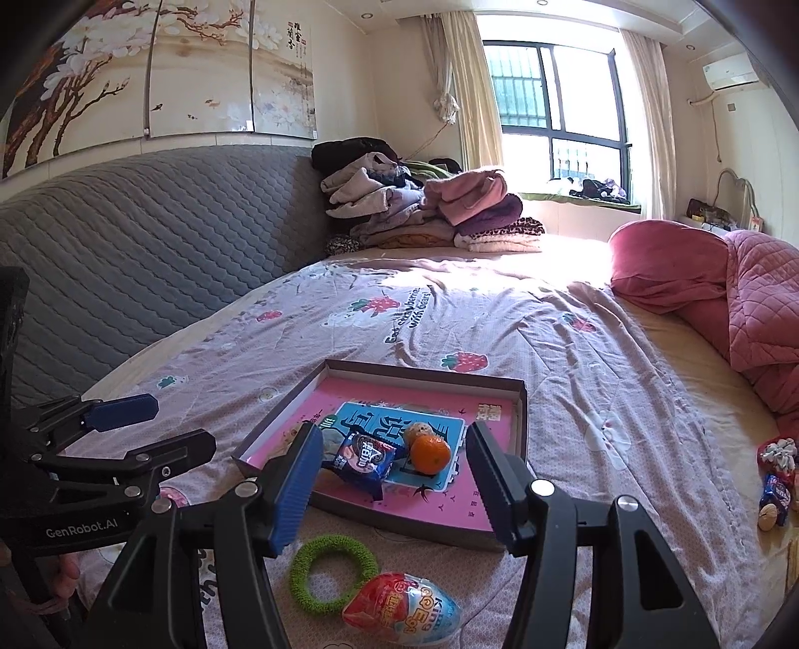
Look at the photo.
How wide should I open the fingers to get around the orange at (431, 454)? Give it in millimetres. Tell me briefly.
About 40 millimeters across.
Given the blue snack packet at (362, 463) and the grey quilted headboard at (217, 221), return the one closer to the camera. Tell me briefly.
Should be the blue snack packet.
